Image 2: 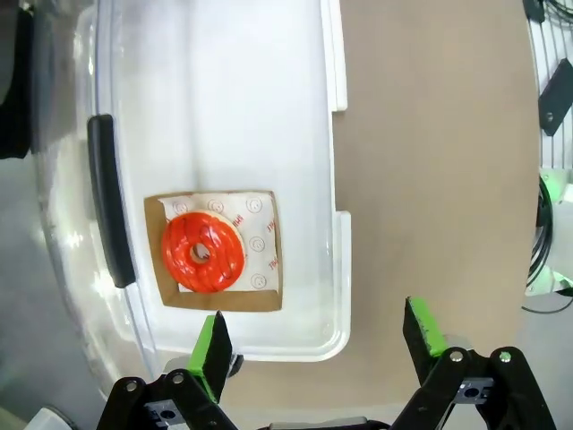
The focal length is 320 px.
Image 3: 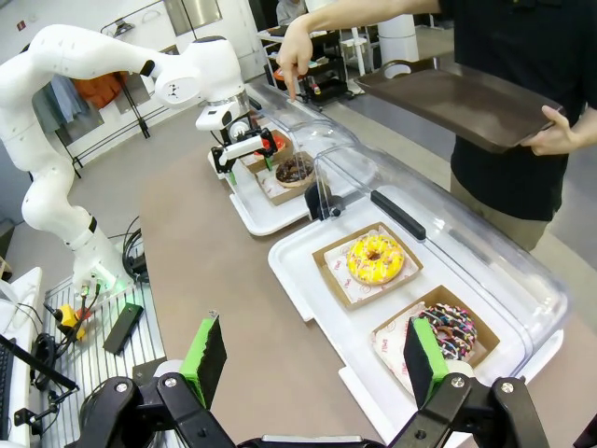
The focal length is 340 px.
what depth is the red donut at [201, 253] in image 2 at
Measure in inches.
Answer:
13.1
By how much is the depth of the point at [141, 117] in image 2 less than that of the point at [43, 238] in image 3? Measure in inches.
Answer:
88.6
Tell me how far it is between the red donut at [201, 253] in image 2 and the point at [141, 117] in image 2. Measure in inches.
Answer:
6.5
